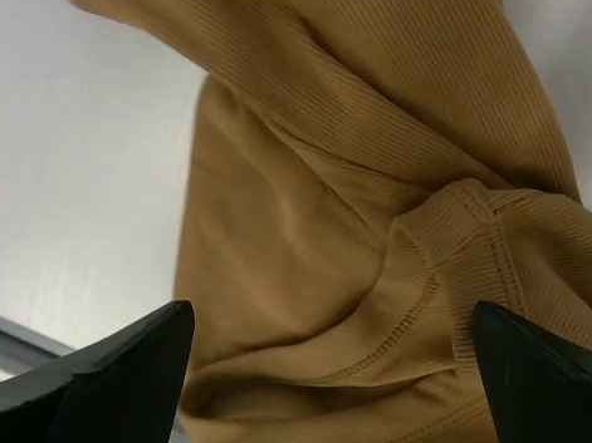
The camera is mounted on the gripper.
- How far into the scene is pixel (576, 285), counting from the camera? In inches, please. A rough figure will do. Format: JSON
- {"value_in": 6}
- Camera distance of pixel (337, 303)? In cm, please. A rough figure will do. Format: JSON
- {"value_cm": 21}
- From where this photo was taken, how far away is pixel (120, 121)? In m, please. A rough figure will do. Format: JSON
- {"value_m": 0.22}
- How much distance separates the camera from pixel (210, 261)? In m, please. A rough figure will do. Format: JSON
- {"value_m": 0.21}
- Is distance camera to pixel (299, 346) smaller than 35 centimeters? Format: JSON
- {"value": true}
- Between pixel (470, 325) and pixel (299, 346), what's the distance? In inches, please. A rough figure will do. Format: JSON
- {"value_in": 3}
